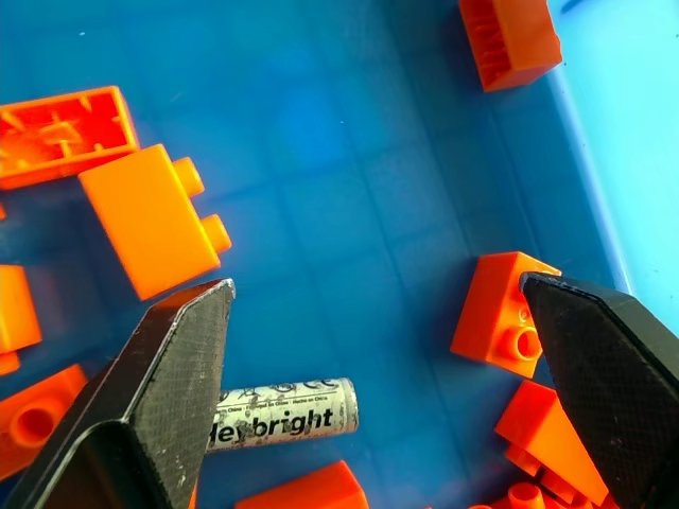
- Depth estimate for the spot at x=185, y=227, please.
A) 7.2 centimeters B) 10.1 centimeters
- B) 10.1 centimeters
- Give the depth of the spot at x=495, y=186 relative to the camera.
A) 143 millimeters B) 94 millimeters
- A) 143 millimeters
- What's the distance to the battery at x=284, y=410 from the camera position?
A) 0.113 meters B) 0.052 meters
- A) 0.113 meters
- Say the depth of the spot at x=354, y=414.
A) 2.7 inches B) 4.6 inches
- B) 4.6 inches
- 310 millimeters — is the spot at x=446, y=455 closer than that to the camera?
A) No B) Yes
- B) Yes
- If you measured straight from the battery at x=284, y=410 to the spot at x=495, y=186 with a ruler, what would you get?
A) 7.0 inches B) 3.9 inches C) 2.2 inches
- B) 3.9 inches
